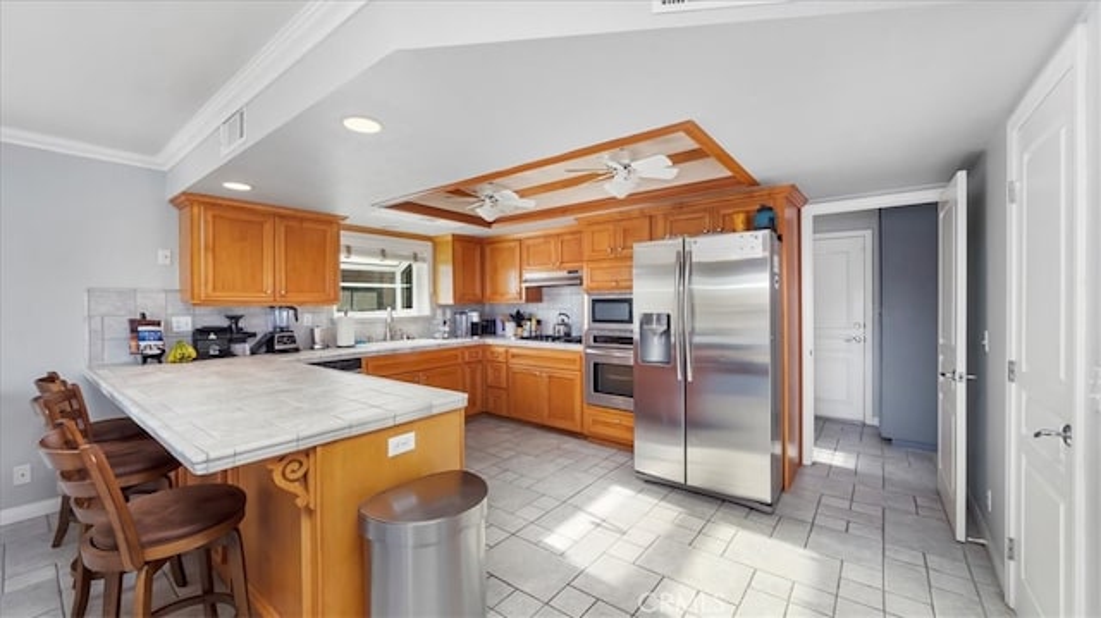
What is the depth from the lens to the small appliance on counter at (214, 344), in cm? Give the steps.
Opposite edges: (191, 341), (231, 341)
Physical span parallel to the image plane ≈ 31.8 cm
Apparent span = 231 - 191 = 40 px
Focal length ≈ 440 px
Distance from the camera = focal length × physical span / apparent span = 440 × 31.8 / 40 = 349.8 cm
